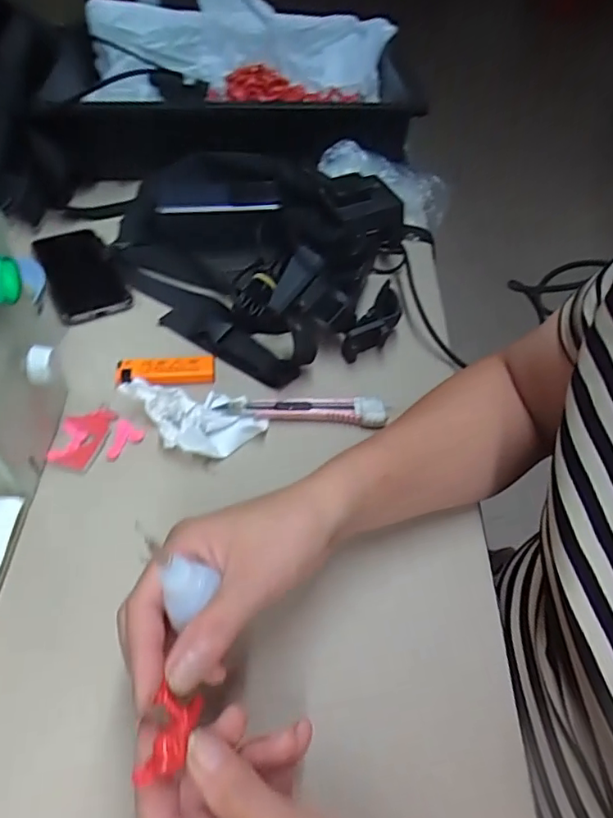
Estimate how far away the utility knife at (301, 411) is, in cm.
45.0
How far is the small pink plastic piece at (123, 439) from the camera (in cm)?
42.5
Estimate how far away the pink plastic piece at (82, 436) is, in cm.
42.3
